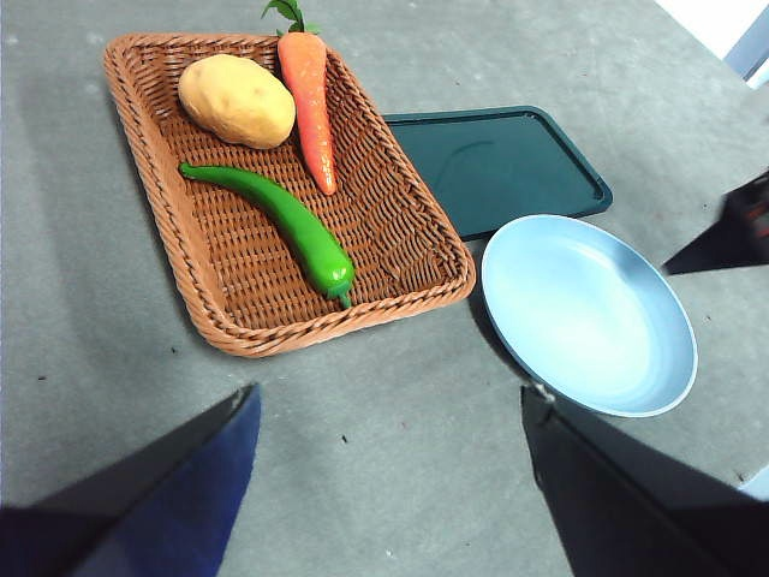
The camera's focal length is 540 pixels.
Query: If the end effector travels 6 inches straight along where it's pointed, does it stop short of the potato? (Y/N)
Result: Y
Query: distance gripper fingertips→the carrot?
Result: 15 inches
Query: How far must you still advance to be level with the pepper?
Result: 11 inches
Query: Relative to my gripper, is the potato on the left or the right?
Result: Left
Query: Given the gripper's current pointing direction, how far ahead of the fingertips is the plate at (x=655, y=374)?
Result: 11 inches
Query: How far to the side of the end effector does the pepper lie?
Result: Left by 3 inches
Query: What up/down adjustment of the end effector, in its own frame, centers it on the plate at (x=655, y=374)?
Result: Down by 6 inches
